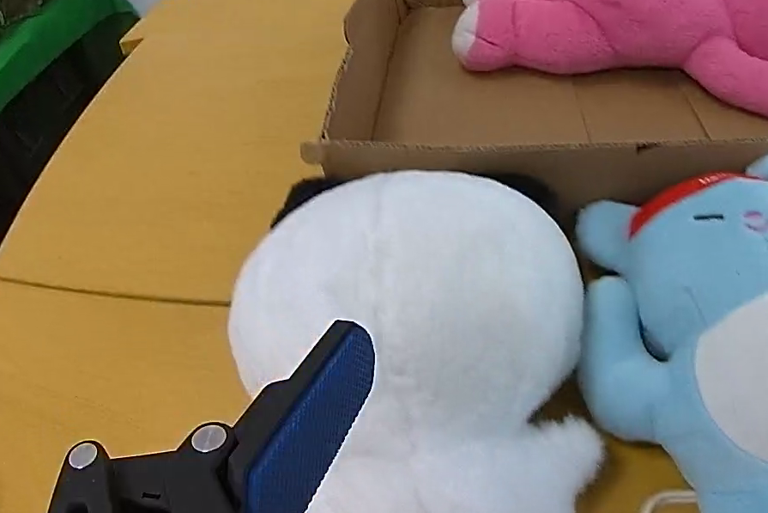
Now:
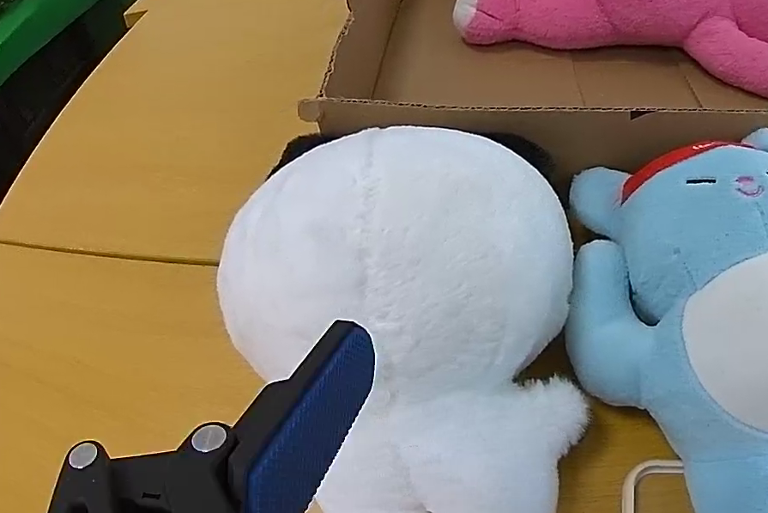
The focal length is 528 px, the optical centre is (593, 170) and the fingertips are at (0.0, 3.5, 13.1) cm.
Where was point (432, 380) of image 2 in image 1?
[451, 430]
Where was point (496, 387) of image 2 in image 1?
[514, 431]
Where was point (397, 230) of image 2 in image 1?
[411, 285]
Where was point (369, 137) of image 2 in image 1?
[377, 186]
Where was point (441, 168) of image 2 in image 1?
[451, 219]
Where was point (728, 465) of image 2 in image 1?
[741, 497]
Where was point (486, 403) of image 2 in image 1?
[504, 447]
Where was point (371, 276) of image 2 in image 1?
[387, 333]
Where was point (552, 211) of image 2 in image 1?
[562, 255]
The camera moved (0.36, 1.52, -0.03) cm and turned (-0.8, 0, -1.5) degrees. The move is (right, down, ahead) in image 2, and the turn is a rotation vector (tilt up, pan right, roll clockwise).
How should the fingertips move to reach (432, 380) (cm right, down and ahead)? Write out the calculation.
Same point in image 1: (451, 430)
Lens distortion: too large to triangulate
Estimated depth: about 17.1 cm
Right of the camera: about -5.7 cm
Down from the camera: about 7.4 cm
Offset = (right, down, depth) - fingertips = (-5.7, 7.4, 17.1) - (0.0, 3.5, 13.1) = (-5.7, 3.9, 4.0) cm
Would closing now pinch that exact spot? no
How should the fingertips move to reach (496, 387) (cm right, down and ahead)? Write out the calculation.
Same point in image 1: (514, 431)
Lens distortion: too large to triangulate
Estimated depth: about 19.3 cm
Right of the camera: about -3.8 cm
Down from the camera: about 8.5 cm
Offset = (right, down, depth) - fingertips = (-3.8, 8.5, 19.3) - (0.0, 3.5, 13.1) = (-3.8, 5.0, 6.2) cm
Would closing now pinch that exact spot? no
